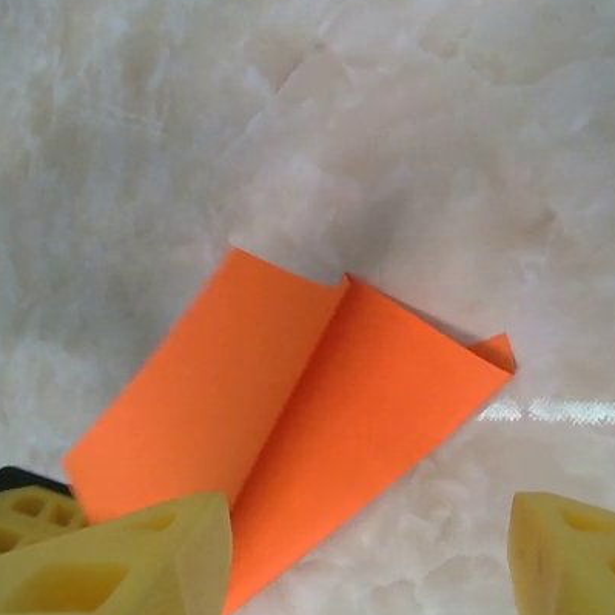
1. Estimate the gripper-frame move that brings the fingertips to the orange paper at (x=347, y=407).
Left by 0.007 m; down by 0.061 m; forward by 0.111 m.
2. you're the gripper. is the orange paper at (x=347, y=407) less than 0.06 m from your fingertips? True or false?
False.
